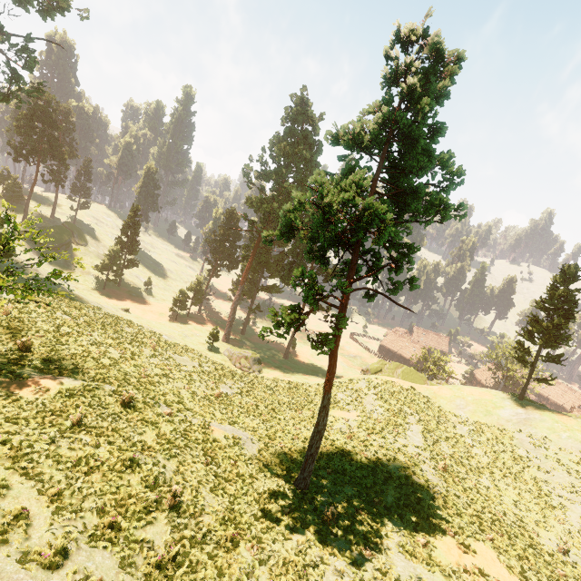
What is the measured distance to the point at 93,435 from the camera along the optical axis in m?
12.3

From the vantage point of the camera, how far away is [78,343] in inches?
767

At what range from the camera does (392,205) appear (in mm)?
16062

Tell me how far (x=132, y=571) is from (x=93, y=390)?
9.01m

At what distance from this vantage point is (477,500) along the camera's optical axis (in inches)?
743

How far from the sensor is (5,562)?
664 cm

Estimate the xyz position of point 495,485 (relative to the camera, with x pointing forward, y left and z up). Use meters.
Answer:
(22.70, -16.00, -15.22)

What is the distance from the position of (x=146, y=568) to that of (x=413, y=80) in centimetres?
1999

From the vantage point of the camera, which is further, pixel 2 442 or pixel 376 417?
pixel 376 417

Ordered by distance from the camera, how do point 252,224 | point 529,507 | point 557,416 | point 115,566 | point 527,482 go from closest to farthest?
point 115,566, point 529,507, point 527,482, point 557,416, point 252,224

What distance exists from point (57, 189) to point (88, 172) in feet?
30.1

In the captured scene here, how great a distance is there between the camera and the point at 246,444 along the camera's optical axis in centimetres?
1809

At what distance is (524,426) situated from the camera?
29859 mm

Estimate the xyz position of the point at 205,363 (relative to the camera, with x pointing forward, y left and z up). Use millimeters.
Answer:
(33875, 9898, -8522)

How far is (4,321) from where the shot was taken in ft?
58.0

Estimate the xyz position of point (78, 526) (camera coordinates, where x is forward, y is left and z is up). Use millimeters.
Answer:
(8500, 6202, -6920)

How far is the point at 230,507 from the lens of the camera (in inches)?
500

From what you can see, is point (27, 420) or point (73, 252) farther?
point (73, 252)

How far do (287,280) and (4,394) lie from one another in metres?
44.0

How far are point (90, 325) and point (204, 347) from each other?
1922cm

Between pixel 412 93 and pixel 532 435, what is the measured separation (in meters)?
33.6

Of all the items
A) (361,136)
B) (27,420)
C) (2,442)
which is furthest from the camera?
(361,136)

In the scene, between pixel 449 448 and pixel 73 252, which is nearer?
pixel 449 448
